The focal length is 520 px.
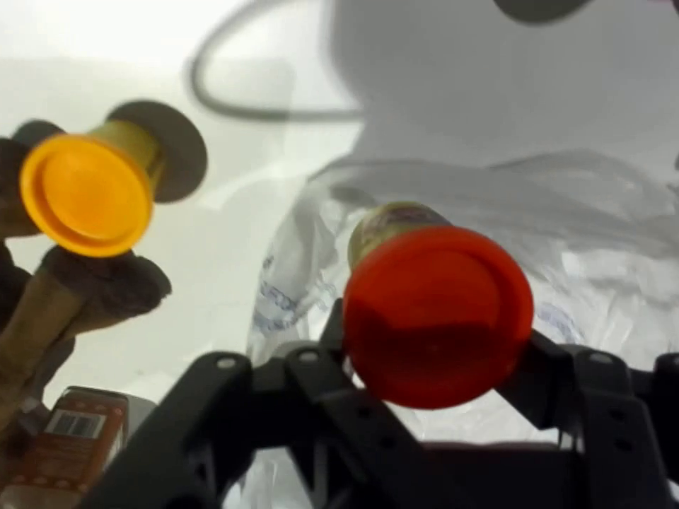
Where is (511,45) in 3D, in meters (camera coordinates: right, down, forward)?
(0.076, -0.093, 0.234)

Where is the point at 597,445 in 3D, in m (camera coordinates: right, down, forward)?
(0.043, 0.032, 0.088)

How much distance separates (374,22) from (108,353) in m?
0.244

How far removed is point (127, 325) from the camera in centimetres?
30.6

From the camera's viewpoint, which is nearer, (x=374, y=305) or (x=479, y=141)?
(x=374, y=305)

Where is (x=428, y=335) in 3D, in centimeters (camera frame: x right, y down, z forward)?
(2.4, 2.2, 14.3)

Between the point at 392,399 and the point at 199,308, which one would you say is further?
the point at 199,308

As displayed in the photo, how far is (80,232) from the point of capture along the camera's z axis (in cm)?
21.7

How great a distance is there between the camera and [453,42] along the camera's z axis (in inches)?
9.13

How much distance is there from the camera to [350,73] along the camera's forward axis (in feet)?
0.777

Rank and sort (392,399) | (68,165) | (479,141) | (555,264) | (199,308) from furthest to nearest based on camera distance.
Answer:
(199,308)
(555,264)
(479,141)
(68,165)
(392,399)

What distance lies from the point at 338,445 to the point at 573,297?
0.232 m

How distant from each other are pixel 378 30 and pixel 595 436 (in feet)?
0.624

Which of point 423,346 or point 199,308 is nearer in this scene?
point 423,346

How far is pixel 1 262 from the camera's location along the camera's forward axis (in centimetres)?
27.4

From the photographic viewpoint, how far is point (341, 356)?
131mm

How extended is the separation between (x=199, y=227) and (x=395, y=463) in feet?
0.705

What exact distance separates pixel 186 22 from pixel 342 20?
0.068 metres

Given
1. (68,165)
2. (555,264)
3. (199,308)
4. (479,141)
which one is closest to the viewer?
(68,165)

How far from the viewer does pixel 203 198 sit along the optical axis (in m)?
0.266

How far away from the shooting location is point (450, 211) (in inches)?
10.38

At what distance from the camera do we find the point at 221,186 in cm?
26.3

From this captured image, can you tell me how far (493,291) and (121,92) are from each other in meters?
0.192
